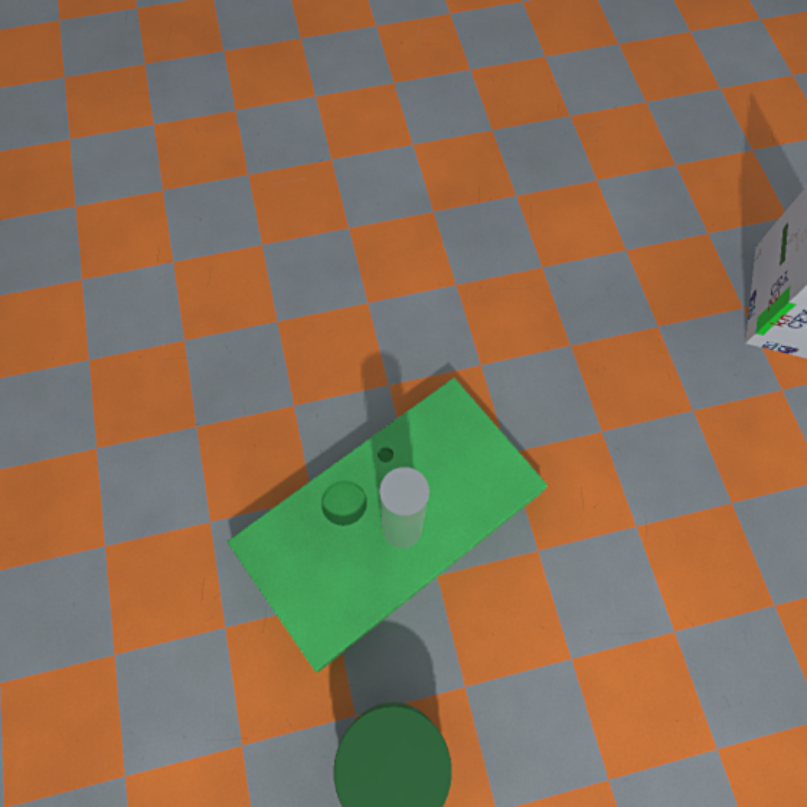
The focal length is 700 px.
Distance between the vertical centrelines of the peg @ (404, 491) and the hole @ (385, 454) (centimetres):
3
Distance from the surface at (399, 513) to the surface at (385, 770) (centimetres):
8
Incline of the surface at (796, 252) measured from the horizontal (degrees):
90
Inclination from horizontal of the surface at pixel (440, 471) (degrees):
0
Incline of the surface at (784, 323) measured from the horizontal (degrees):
90
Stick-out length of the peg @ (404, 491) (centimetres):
6
